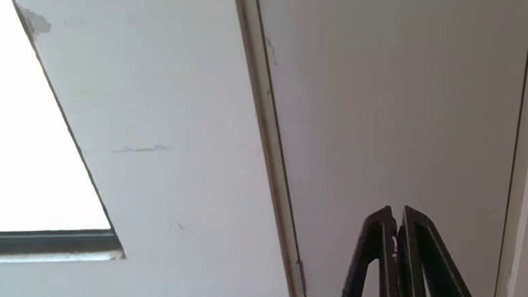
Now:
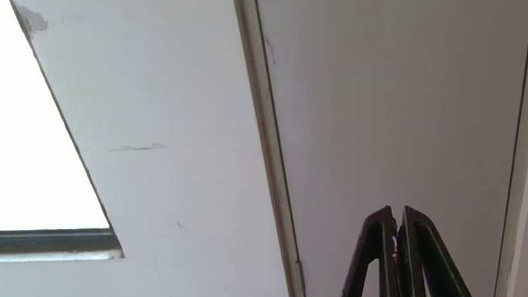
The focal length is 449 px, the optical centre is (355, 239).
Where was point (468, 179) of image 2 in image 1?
[468, 180]
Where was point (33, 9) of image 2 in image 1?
[36, 11]
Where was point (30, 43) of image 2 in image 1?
[33, 45]
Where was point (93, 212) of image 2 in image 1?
[95, 213]
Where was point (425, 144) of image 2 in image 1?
[425, 145]
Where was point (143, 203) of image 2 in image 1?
[144, 204]
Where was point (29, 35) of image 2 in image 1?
[32, 37]
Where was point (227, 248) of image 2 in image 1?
[228, 249]
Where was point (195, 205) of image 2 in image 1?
[196, 206]
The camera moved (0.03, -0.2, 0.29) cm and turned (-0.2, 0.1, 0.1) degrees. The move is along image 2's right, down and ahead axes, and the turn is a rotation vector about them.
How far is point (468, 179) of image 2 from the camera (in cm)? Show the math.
Same point in image 1: (468, 180)
Lens distortion: small
With the camera's turn undone = (468, 180) rotated by (0.2, -0.1, -0.1) degrees = (467, 178)
Shift in x = 467 − 468 = -1 px, too small to triangulate
Depth by eye ≈ 100.0 cm
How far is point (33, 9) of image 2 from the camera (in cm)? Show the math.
Same point in image 1: (36, 11)
Lens distortion: small
With the camera's turn undone = (36, 11) rotated by (0.2, -0.1, -0.1) degrees = (34, 9)
Shift in x = 34 − 33 = 1 px, too small to triangulate
Depth by eye ≈ 83.9 cm
